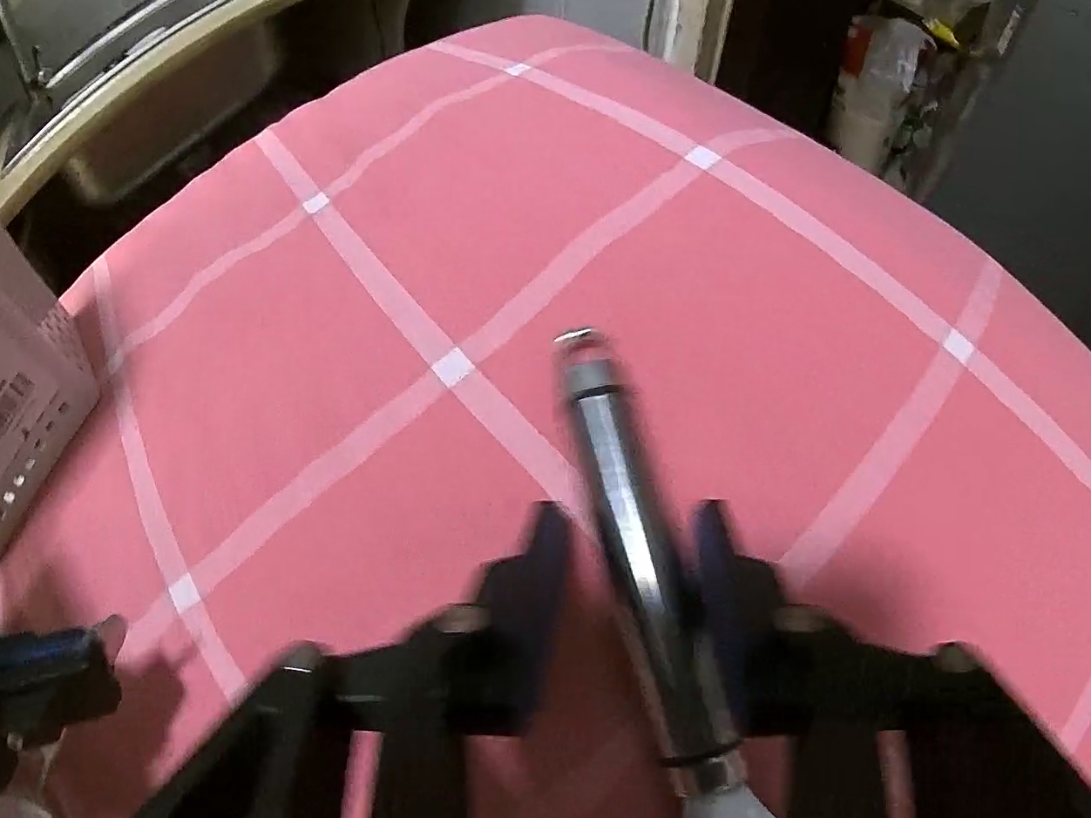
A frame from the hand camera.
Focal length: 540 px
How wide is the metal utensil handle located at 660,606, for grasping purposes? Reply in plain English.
Around 0.6 in across.

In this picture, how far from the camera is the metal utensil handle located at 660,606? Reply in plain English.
Close to 4.0 in.

